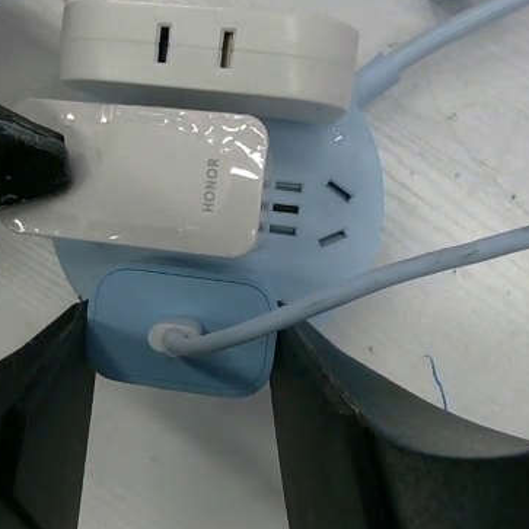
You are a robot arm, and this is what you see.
If this photo were rotated 360 degrees, which side would the small blue plug at (184, 328) be on, right or left? -> Left.
A caption banner slides in from one edge of the photo. From which edge, top or bottom, must it come to cover the white HONOR charger at (162, 190) before the small blue plug at (184, 328)? -> Top.
If this photo were flipped left to right, which half would the small blue plug at (184, 328) appear in, left or right? -> Right.
